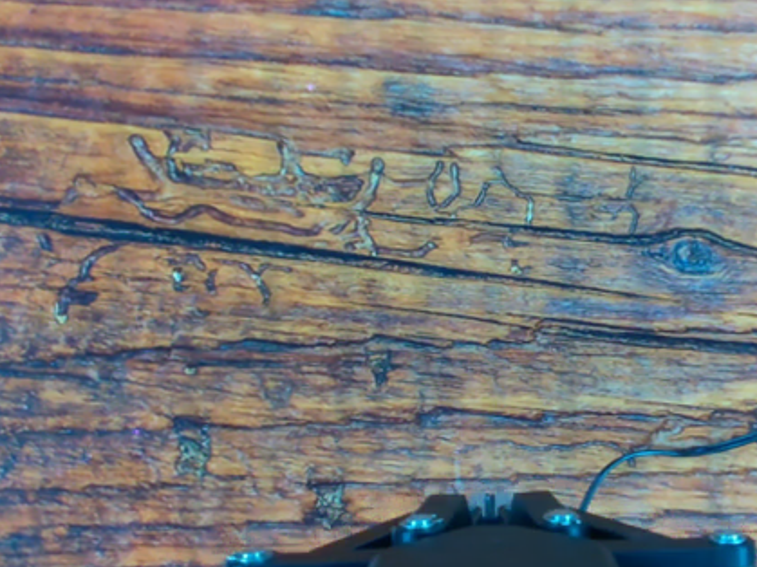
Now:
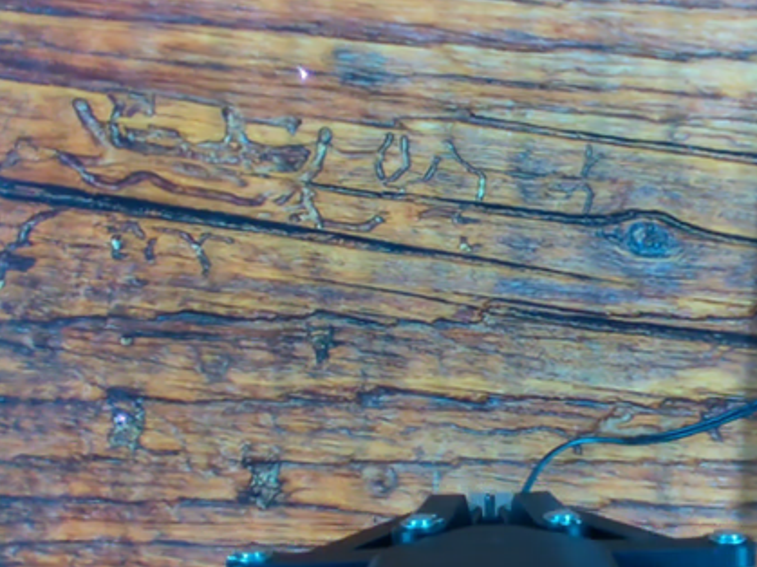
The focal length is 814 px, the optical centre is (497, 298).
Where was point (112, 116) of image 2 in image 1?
[169, 151]
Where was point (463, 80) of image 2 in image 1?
[509, 107]
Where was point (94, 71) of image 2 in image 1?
[149, 107]
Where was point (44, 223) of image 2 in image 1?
[104, 257]
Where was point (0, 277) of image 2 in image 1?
[63, 312]
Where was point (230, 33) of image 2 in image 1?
[282, 68]
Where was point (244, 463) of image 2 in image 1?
[309, 485]
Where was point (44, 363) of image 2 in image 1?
[109, 395]
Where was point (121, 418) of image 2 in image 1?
[188, 445]
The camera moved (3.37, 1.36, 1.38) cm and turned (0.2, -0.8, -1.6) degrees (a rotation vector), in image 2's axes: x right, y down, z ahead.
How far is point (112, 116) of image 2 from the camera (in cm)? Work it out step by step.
In image 1: (169, 151)
Lens distortion: small
With the camera's turn undone = (169, 151) rotated by (-0.2, 0.8, 1.6) degrees = (186, 146)
Shift in x = 186 - 112 = 74 px
Pixels from centre = 186 - 497 = -311 px
Depth = (focal length * move right - pixels from centre * move ahead) / shift = (814 * 3.37 - (-311) * 1.38) / 74 = (2743.18 - (-429.18)) / 74 = 3172.36 / 74 = 42.9 cm
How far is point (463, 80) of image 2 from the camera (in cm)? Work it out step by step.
In image 1: (509, 107)
Lens distortion: small
With the camera's turn undone = (509, 107) rotated by (-0.2, 0.8, 1.6) degrees = (526, 110)
Shift in x = 526 - 463 = 63 px
Pixels from centre = 526 - 497 = 29 px
Depth = (focal length * move right - pixels from centre * move ahead) / shift = (814 * 3.37 - 29 * 1.38) / 63 = (2743.18 - 40.02) / 63 = 2703.16 / 63 = 42.9 cm
